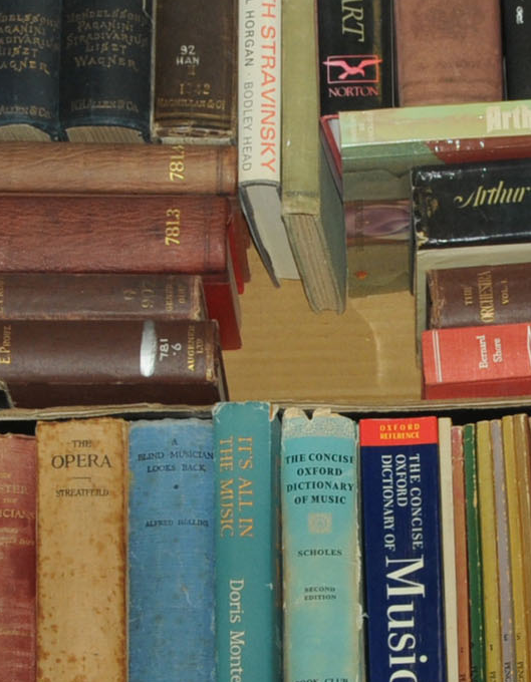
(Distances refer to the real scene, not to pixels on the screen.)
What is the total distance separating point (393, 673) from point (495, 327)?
30 cm

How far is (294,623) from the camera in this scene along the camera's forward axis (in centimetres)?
133

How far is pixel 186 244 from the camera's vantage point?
1.48 m

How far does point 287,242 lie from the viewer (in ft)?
5.20

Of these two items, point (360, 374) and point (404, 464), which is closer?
point (404, 464)

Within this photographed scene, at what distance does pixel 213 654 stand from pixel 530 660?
0.80 ft

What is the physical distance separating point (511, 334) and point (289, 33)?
14.2 inches

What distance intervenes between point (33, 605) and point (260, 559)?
0.18 metres

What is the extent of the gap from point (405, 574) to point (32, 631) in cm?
30

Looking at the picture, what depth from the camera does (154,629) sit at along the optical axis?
4.40ft

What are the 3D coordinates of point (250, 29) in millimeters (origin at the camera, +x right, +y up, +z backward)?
(-13, 272, -1529)

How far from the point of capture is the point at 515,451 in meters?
1.37

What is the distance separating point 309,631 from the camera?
132 centimetres

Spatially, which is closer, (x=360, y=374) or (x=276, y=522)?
(x=276, y=522)

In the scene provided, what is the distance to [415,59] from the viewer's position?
147 centimetres

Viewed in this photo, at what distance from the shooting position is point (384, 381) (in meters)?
1.65

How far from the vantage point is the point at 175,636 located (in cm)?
134

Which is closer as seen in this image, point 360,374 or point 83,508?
point 83,508

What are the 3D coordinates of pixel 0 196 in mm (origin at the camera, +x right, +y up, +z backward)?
(-229, 125, -1515)

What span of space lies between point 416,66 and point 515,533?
0.40m

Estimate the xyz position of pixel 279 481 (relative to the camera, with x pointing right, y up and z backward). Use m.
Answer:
(0.01, -0.11, -1.38)
